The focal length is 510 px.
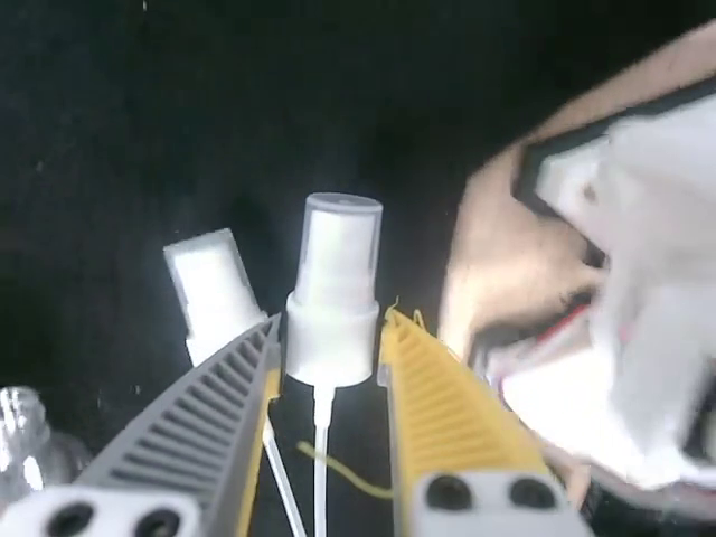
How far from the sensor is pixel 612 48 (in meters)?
0.12

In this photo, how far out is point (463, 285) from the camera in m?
0.15

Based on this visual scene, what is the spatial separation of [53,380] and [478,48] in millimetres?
162

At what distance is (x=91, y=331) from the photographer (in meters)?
0.16

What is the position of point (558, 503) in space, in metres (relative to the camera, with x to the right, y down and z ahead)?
(0.031, 0.035, 0.075)

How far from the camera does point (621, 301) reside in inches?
4.44

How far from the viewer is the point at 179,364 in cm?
16.1

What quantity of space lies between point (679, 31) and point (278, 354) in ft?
0.41

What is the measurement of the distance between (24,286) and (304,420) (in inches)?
3.79

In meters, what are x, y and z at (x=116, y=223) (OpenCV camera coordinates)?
(-0.066, -0.011, 0.148)

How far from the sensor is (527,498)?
0.254 ft

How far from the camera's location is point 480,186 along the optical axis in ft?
0.45

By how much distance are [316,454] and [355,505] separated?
0.02 metres

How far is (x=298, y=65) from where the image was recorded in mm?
132

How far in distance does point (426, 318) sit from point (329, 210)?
5.2cm

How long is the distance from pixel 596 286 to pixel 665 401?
0.167 ft

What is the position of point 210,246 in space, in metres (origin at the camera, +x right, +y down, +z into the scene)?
(-0.037, -0.004, 0.140)

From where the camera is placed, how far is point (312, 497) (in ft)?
0.56
